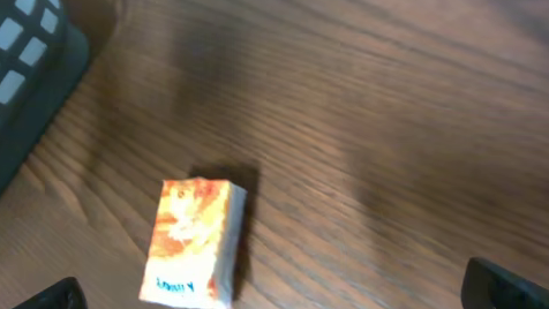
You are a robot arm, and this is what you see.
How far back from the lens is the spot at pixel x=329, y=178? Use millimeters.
229 mm

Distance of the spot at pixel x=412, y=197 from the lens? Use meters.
0.21 m

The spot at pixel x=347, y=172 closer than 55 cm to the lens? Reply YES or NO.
YES

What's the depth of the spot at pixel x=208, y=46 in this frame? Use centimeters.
30 cm

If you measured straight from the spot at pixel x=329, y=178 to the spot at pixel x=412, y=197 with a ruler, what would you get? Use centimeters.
5 cm

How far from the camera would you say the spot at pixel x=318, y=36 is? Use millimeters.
267 mm

